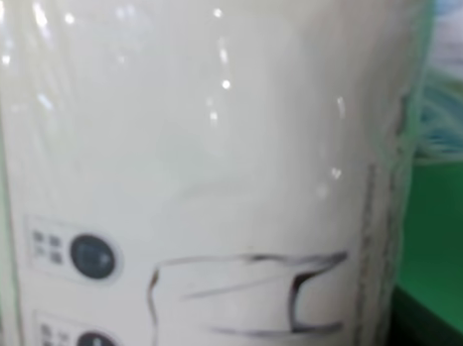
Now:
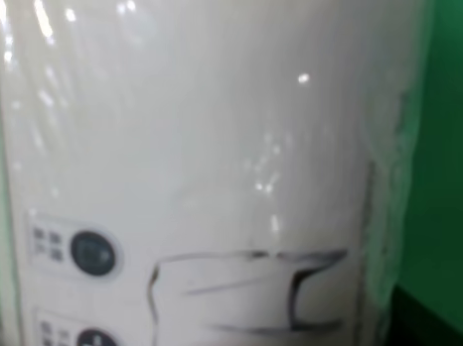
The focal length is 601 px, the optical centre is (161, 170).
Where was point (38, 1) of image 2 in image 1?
moved
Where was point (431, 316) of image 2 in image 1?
on the gripper
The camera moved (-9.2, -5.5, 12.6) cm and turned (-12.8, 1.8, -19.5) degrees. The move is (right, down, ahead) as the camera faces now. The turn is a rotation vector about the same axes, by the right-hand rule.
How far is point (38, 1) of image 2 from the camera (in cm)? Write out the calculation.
Same point in image 1: it moved, so can't triangulate
Depth by eye ≈ 7.0 cm
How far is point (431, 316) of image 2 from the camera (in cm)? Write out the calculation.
Same point in image 1: it moves with the camera, so can't triangulate
Depth by eye ≈ 10.4 cm
